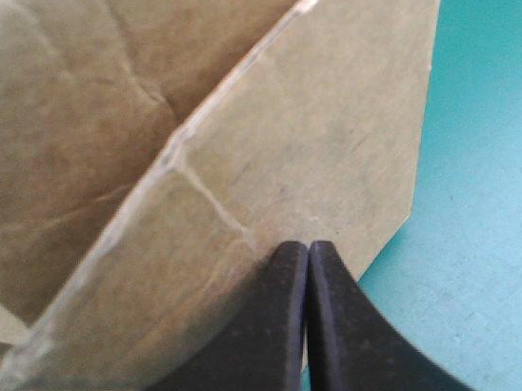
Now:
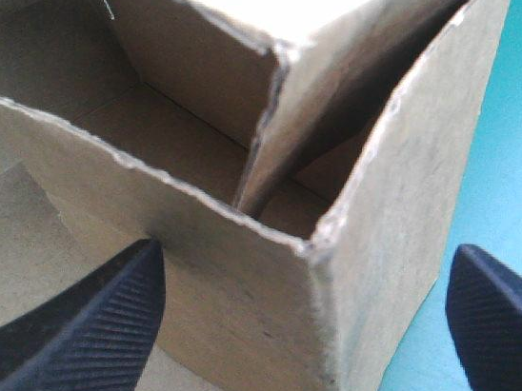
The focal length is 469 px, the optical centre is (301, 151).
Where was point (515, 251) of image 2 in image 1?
[483, 166]
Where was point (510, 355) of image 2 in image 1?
on the gripper
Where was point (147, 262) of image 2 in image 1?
on the gripper
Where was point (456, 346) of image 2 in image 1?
on the gripper
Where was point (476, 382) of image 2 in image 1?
on the gripper
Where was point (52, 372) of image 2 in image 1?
on the gripper
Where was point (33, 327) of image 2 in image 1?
on the gripper
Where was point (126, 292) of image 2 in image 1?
on the gripper
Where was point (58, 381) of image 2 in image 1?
on the gripper
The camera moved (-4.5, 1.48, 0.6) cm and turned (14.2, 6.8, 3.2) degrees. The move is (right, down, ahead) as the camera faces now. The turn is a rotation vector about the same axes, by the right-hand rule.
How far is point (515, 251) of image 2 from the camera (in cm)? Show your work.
Match in image 1: (483, 166)
Lens distortion: small
Corrected for the turn = (483, 166) rotated by (-14.2, -6.8, -3.2) degrees = (430, 274)
Disparity in x = 430 - 515 = -85 px
Pixels from centre = 430 - 301 = 129 px
Depth = (focal length * move right - pixels from centre * move ahead) / disparity = (469 * (-4.5) - 129 * 0.6) / (-85) = (-2110.5 - 77.4) / (-85) = -2187.9 / (-85) = 25.7 cm
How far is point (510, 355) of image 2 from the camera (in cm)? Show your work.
Match in image 1: it moves with the camera, so can't triangulate
Depth ~ 9.1 cm
